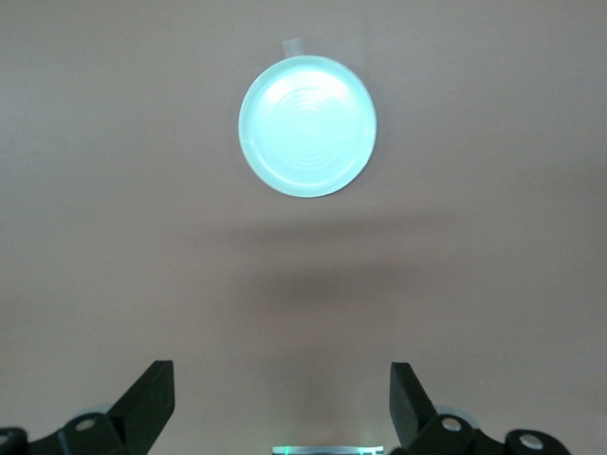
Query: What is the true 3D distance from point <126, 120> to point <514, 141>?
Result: Looks like 534 millimeters.
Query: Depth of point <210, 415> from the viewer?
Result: 642 millimeters or so.
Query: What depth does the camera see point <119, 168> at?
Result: Maybe 534 millimeters.
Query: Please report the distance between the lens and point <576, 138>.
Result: 482 millimeters.
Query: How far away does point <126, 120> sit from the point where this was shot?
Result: Depth: 514 millimeters.
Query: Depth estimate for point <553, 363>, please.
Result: 575 millimeters, roughly.
